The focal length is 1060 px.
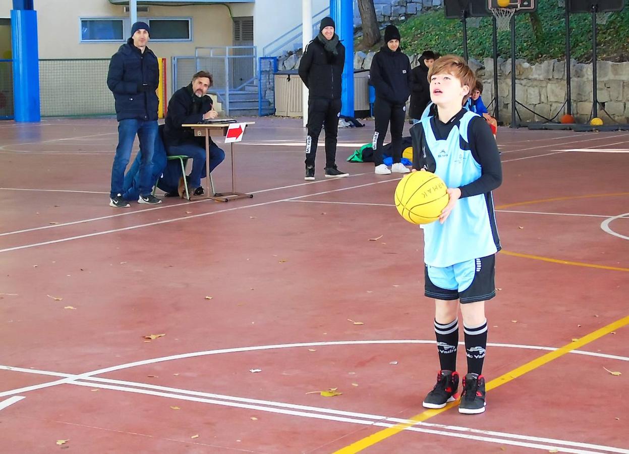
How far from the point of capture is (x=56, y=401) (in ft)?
16.5

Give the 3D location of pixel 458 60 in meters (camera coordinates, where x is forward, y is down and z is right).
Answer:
(4.74, -0.75, 0.65)

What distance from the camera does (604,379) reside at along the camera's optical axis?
5.21 meters

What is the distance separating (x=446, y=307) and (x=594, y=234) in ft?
17.0

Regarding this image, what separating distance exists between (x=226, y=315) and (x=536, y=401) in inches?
98.0

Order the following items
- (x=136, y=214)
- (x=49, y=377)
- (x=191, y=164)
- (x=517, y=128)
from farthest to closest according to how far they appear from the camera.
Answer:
1. (x=517, y=128)
2. (x=191, y=164)
3. (x=136, y=214)
4. (x=49, y=377)

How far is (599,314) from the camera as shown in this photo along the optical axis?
6.61 m

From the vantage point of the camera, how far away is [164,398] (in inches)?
199

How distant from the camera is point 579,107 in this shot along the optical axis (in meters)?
25.4

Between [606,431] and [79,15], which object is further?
[79,15]

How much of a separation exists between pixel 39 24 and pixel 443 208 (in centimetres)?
2950

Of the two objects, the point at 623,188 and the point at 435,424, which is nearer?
the point at 435,424

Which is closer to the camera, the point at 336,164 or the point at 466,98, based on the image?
the point at 466,98

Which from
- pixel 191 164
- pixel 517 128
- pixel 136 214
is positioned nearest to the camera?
pixel 136 214

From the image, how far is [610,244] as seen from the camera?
9.09m

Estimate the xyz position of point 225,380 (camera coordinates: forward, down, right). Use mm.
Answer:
(5340, 774, -451)

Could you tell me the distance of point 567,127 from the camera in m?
23.8

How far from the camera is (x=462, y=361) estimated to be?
18.2 feet

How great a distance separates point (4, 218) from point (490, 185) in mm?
7793

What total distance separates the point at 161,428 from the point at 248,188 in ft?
29.6

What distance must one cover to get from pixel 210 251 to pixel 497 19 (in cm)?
1759

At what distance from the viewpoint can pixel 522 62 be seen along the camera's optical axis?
2725cm

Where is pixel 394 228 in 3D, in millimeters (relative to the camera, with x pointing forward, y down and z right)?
(10156, 17, 771)
